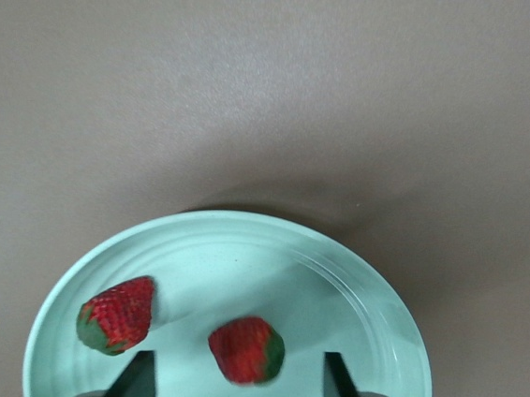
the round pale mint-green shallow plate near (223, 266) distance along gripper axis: 0.020 m
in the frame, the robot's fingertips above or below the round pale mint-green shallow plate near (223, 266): Below
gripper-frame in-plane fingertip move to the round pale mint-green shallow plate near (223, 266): Left: 0.009 m / up: 0.042 m
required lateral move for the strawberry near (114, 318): Left
